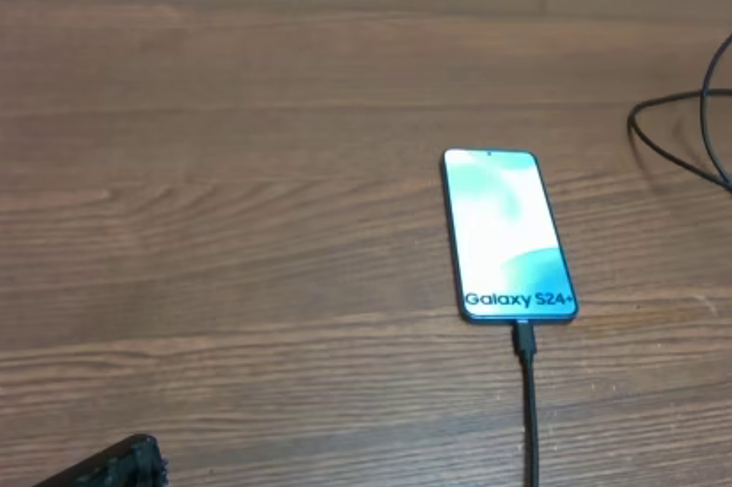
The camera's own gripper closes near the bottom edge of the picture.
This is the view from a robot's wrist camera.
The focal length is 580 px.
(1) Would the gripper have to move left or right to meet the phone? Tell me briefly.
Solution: My answer: right.
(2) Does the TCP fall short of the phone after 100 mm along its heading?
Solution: yes
